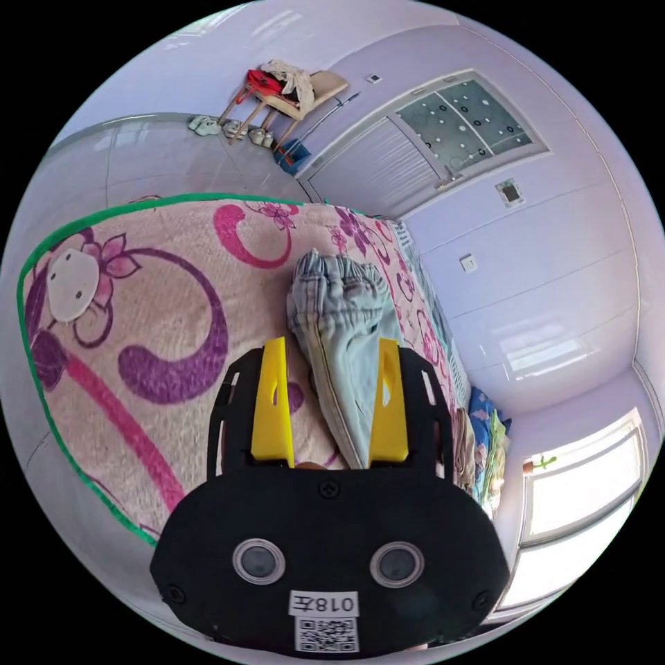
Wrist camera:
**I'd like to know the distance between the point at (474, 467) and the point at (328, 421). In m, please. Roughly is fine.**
About 1.03 m apart.

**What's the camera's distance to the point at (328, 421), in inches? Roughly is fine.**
Close to 9 in.

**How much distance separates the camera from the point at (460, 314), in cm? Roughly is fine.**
Roughly 140 cm from the viewpoint.

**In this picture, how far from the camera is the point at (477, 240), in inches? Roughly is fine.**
That's 43 in.

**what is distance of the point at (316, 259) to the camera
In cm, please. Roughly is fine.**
I'd say 22 cm.

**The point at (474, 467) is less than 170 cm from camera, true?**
Yes

